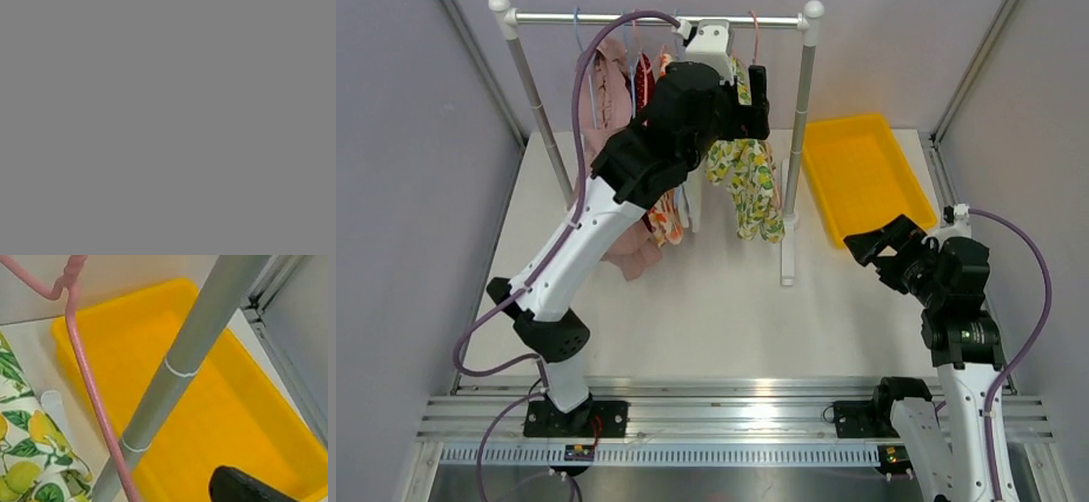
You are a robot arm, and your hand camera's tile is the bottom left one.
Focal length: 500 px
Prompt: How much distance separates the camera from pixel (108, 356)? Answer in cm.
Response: around 73.0 cm

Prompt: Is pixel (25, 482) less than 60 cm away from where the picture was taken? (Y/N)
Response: Y

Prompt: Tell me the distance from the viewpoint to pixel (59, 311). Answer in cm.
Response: around 73.2 cm

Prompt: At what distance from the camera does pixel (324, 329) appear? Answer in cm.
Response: around 83.7 cm

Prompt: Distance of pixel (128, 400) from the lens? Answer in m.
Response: around 0.700 m

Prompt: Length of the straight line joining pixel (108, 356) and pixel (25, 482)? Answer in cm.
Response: around 48.8 cm

